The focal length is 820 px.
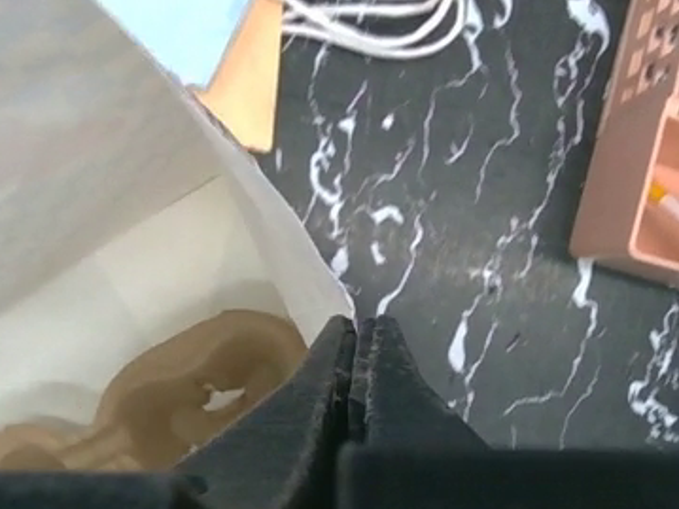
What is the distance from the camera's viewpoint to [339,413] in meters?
0.099

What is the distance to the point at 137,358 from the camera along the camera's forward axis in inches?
15.66

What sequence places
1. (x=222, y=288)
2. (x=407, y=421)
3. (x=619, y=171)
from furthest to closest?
(x=222, y=288) → (x=619, y=171) → (x=407, y=421)

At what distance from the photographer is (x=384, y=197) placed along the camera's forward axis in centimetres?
42.3

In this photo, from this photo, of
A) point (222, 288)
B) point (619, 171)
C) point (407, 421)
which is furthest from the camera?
point (222, 288)

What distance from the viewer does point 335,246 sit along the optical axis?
1.385 ft

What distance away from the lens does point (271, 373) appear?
390mm

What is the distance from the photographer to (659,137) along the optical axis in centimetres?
33.7

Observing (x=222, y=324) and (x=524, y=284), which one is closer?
(x=222, y=324)

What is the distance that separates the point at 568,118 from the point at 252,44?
0.168 metres

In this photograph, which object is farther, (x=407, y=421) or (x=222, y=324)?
(x=222, y=324)

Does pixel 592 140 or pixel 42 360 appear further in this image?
pixel 592 140

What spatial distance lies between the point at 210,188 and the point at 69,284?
0.263ft

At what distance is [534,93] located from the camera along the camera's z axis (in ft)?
1.395

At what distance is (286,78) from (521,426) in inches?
8.54

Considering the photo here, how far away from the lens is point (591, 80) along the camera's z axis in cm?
42.6

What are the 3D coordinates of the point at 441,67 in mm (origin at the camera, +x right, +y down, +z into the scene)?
(54, -98, 424)

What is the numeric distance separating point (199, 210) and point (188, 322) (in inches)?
2.12

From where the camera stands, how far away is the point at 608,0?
0.426 m

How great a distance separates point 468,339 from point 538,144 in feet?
0.356

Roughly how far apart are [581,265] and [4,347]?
28.8cm

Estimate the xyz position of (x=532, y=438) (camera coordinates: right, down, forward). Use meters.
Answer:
(0.101, 0.096, 0.424)

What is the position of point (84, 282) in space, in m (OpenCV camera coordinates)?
(-0.120, 0.013, 0.398)
